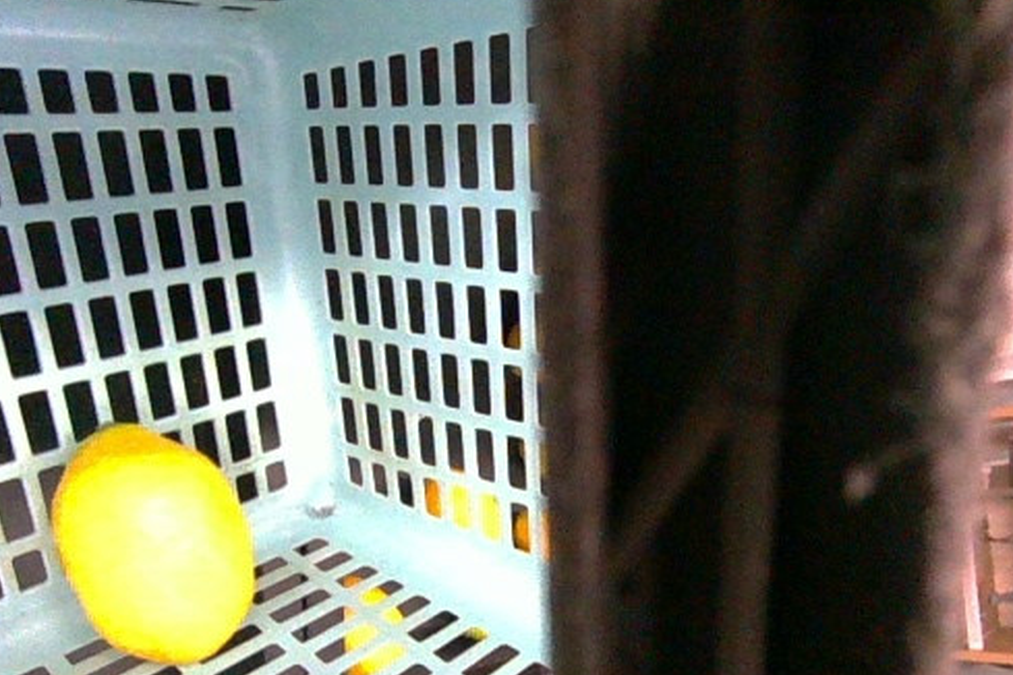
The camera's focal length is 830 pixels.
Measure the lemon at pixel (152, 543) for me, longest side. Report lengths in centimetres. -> 8.6
